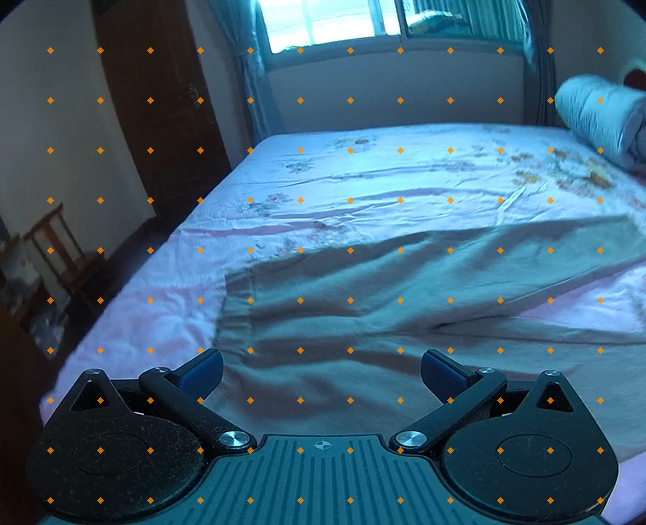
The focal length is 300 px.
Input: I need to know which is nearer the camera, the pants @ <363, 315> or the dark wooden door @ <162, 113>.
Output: pants
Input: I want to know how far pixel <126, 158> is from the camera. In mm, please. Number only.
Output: 1919
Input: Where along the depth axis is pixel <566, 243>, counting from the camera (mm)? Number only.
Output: 418
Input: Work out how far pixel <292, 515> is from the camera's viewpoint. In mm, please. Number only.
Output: 40
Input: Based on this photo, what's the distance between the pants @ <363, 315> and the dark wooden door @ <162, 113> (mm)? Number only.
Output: 2167
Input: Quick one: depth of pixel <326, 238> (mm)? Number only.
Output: 575
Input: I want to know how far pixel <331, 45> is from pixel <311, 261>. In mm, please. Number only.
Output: 1590
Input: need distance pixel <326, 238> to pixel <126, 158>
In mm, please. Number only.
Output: 2262
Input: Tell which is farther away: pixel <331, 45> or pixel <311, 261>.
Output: pixel <331, 45>
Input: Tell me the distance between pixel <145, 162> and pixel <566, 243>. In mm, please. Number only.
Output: 2567
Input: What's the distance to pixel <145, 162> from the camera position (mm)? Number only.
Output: 1974
